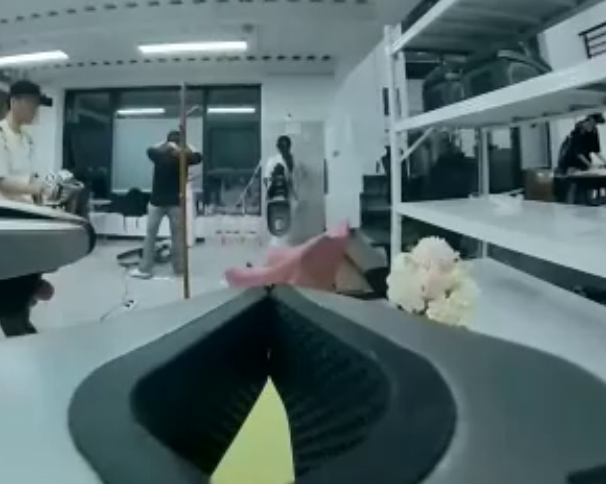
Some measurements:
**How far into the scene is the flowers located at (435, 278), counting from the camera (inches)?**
Somewhere near 17.8 in.

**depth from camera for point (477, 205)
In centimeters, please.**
Roughly 145.3 cm.

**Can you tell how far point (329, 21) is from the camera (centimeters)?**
It's roughly 267.3 cm from the lens.

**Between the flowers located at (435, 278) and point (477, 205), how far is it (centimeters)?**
Around 121.0 cm, point to point.

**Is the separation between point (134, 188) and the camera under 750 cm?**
yes

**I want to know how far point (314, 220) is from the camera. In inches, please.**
That's 182.6 in.

